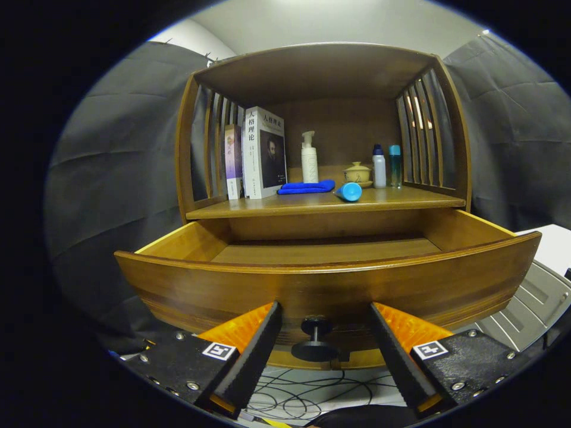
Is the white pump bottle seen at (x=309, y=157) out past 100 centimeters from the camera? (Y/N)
N
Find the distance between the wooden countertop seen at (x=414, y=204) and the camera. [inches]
It's roughly 10.4 inches from the lens.
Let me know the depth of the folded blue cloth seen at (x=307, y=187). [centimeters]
Approximately 49.5 centimeters.
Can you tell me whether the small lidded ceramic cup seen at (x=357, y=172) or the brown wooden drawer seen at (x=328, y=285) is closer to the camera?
Pretty sure it's the brown wooden drawer.
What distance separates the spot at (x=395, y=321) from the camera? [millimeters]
Close to 90 millimeters.
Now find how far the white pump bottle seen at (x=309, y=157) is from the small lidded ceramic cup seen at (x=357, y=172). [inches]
Somewhere around 5.6 inches.
